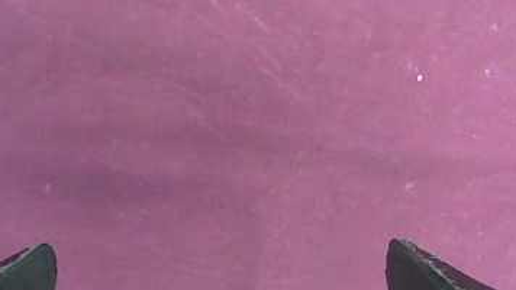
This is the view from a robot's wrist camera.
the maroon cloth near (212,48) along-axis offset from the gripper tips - 9.2 cm
